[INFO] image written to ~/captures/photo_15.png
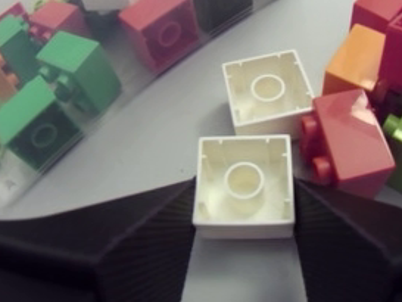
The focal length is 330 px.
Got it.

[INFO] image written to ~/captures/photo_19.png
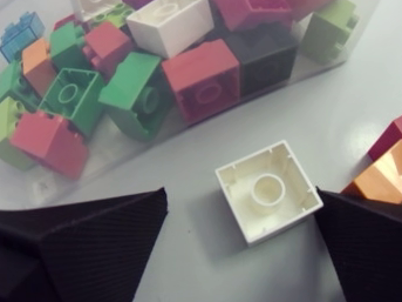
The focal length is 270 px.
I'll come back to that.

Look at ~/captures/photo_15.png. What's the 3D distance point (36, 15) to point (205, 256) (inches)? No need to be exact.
It comes to 4 inches.
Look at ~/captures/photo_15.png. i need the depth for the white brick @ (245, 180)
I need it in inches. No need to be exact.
It's 4 inches away.
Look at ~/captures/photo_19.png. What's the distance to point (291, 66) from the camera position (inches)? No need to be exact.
Point (291, 66) sits about 5 inches away.
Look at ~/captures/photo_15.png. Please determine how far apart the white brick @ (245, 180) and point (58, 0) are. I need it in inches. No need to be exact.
That's roughly 3 inches.
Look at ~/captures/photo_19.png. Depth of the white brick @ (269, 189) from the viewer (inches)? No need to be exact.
I'd say 4 inches.
